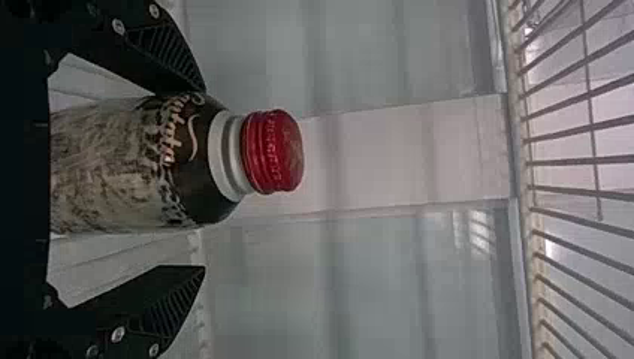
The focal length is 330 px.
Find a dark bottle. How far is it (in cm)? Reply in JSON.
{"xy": [159, 159], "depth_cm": 12.8}
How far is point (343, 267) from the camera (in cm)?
29.9
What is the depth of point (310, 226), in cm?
30.5
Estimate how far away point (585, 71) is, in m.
0.172
